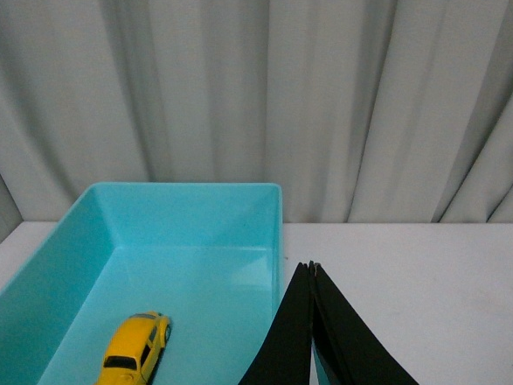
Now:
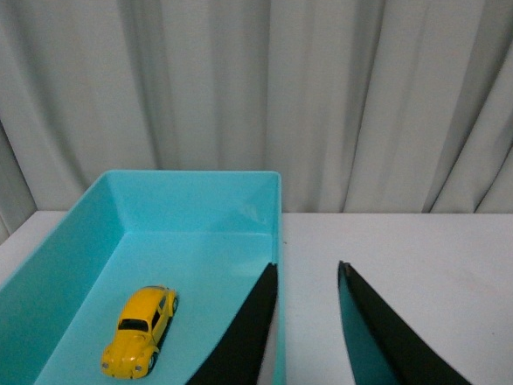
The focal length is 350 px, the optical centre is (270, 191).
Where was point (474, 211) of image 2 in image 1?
[487, 220]
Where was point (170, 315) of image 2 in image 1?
[162, 346]
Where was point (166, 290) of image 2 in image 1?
[157, 317]
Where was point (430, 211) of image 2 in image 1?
[440, 221]
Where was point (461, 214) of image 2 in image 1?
[474, 224]
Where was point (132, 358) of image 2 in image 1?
out of view
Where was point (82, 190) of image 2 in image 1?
[69, 201]
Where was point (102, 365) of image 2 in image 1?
out of view
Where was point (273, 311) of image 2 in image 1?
on the gripper
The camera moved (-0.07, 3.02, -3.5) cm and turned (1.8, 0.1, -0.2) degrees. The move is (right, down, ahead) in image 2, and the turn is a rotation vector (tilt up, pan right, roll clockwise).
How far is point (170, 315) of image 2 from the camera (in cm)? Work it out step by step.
In image 1: (162, 346)
Lens distortion: small
Without the rotation = (162, 346) rotated by (-1.8, -0.1, 0.2) degrees = (159, 359)
Shift in y = 359 − 315 = 44 px
Pixels from centre = 359 − 191 = 168 px
Depth = (focal length × move down − pixels from centre × move ahead) ÷ shift = (350 × 3.02 − 168 × (-3.5)) ÷ 44 = (1057 − (-588)) ÷ 44 = 1645 ÷ 44 = 37.4 cm
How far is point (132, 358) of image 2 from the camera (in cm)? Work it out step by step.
In image 1: out of view, so can't triangulate
Depth by eye ≈ 31.0 cm
